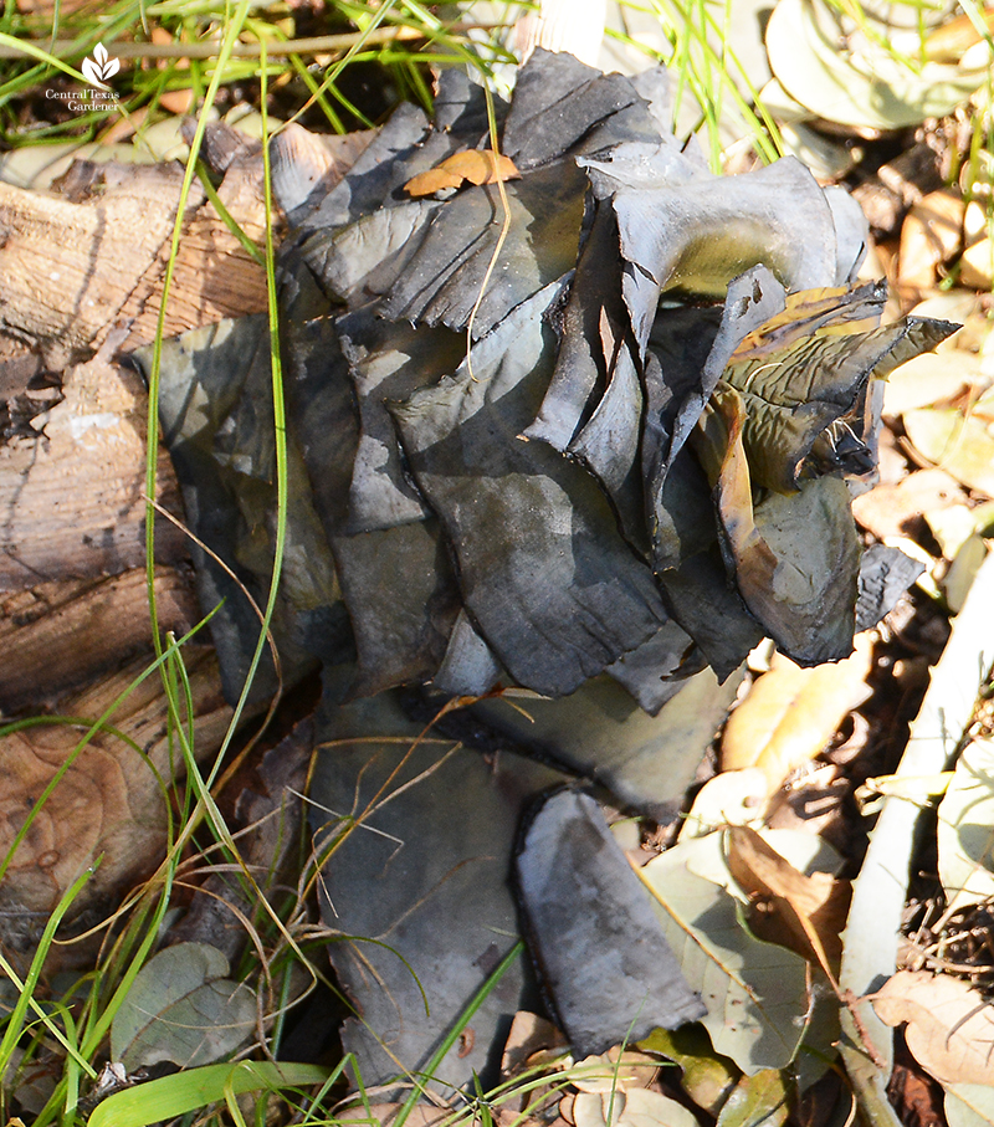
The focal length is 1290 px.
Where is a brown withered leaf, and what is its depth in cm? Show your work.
Position in the image: (782, 542)
Edge pixels: (712, 398), (841, 656)
Size in pixels = √((841 − 712)² + (656 − 398)²) = 288 px
Actual size ≈ 6.8 cm
Distance from the camera = focal length × actual size ÷ size in pixels = 1290 × 6.8 ÷ 288 = 30.5 cm
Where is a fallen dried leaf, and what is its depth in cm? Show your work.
Position in the image: (794, 713)
Edge pixels: (723, 768), (871, 650)
Size in pixels = √((871 − 723)² + (768 − 650)²) = 189 px
Actual size ≈ 6.2 cm
Distance from the camera = focal length × actual size ÷ size in pixels = 1290 × 6.2 ÷ 189 = 42.3 cm
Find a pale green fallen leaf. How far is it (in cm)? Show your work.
Position in the image: (728, 961)
Edge pixels: (669, 851), (785, 1065)
Size in pixels = √((785 − 669)² + (1065 − 851)²) = 243 px
Actual size ≈ 7.2 cm
Distance from the camera = focal length × actual size ÷ size in pixels = 1290 × 7.2 ÷ 243 = 38.2 cm
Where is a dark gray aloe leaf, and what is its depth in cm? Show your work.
Position in the image: (418, 887)
Edge pixels: (392, 693), (444, 1092)
Size in pixels = √((444 − 392)² + (1092 − 693)²) = 402 px
Actual size ≈ 11.4 cm
Distance from the camera = focal length × actual size ÷ size in pixels = 1290 × 11.4 ÷ 402 = 36.6 cm
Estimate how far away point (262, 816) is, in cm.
37.1
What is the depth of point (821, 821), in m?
0.417
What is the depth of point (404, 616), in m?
0.327
